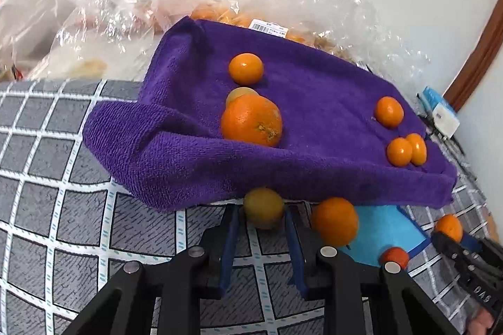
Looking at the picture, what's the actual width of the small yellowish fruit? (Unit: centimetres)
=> 2.2
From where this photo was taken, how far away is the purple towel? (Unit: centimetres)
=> 12.2
